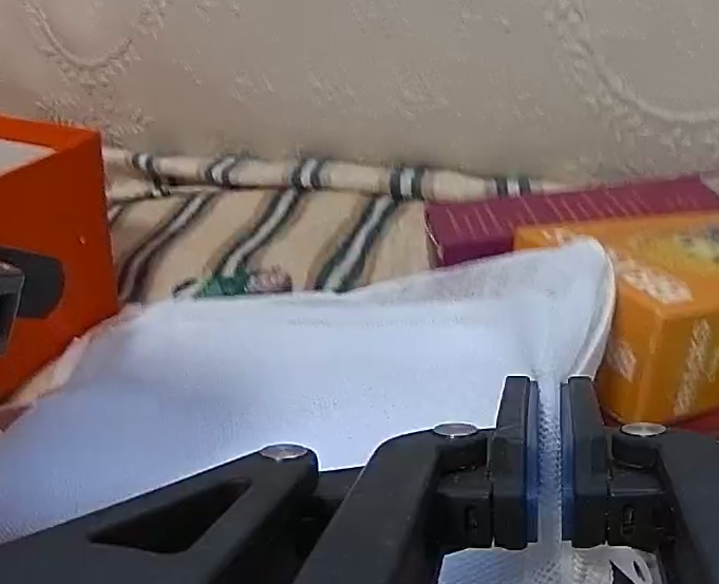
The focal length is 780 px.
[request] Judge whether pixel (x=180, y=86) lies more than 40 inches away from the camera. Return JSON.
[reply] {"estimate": false}
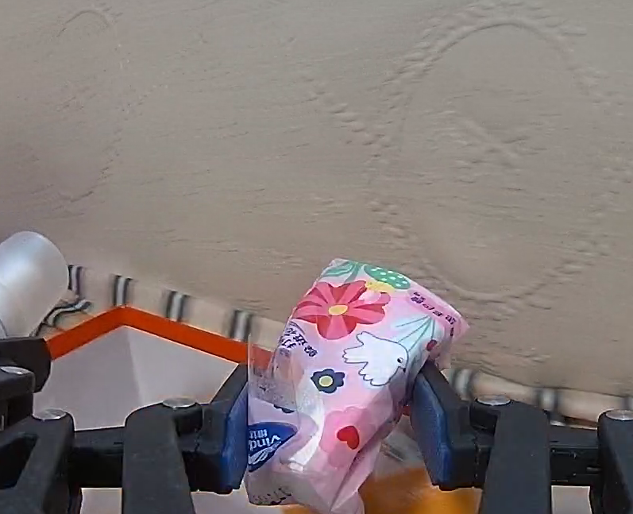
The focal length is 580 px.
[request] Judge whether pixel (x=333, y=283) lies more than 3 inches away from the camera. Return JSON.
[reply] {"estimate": true}
